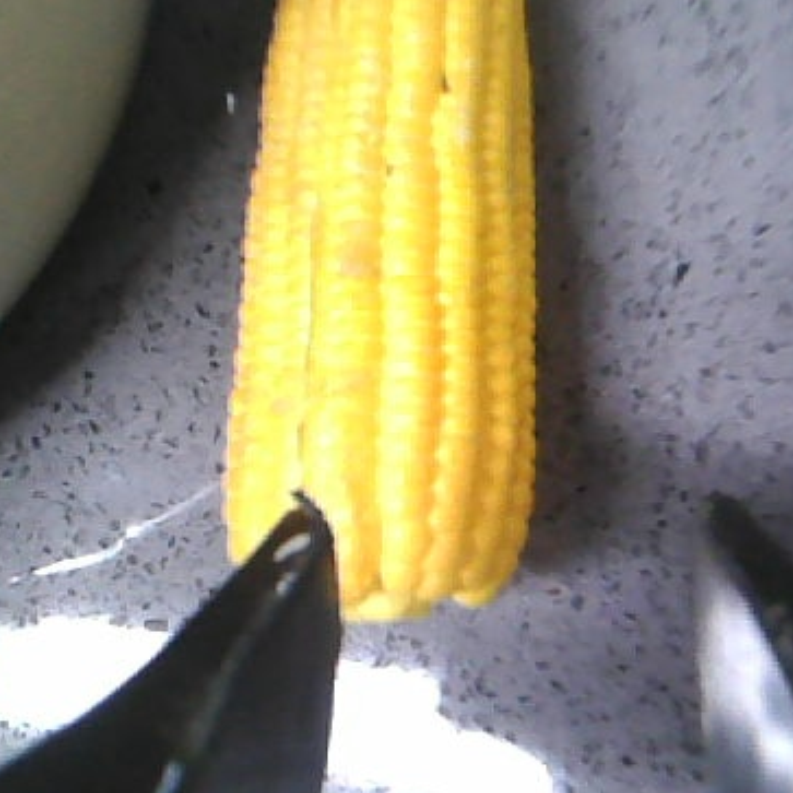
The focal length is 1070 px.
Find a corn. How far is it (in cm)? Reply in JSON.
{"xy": [381, 403], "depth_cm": 16.3}
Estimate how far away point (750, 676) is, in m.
0.090
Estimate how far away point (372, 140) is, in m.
0.173
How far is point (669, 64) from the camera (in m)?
0.217
